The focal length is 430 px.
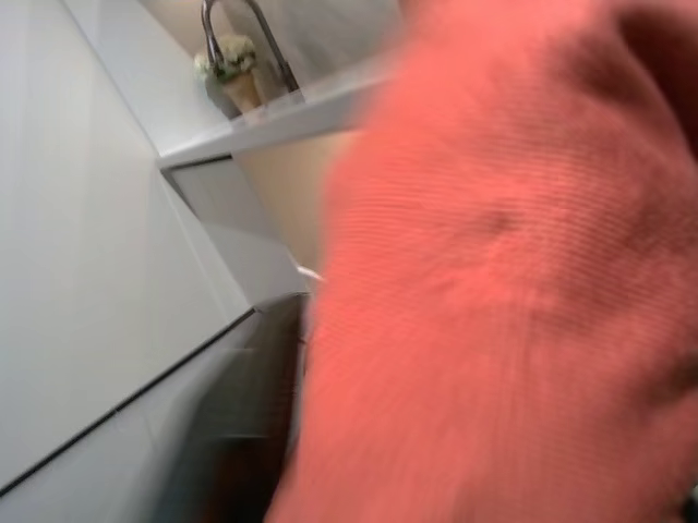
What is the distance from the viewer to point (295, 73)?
4.327ft

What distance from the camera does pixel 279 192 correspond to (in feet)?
2.97

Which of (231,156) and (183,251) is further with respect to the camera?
(183,251)

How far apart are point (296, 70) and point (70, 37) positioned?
78.7 cm

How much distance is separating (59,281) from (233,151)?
3.496 ft

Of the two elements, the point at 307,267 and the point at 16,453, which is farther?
the point at 16,453

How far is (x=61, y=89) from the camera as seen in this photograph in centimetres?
141.8

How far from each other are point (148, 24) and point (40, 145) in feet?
1.85

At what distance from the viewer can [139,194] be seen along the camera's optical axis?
1614mm

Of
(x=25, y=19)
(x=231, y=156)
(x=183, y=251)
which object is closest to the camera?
(x=231, y=156)

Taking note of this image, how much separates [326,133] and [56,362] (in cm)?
157.2

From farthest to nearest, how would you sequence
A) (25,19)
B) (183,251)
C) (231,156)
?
(183,251) > (25,19) > (231,156)

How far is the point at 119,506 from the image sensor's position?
126.1cm

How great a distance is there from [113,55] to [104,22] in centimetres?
10.2

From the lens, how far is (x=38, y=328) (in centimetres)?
153.9

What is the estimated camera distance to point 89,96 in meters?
1.46

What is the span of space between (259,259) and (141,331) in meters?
0.73

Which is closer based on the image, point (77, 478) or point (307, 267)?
point (307, 267)

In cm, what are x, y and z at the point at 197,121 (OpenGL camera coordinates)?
(-58.3, 57.1, -164.9)

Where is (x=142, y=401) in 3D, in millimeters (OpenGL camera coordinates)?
(-837, -545, -1725)

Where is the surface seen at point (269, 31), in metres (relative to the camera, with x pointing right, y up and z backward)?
(-0.235, 0.716, -1.274)

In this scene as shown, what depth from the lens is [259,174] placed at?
36.77 inches

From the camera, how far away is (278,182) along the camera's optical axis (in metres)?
0.88
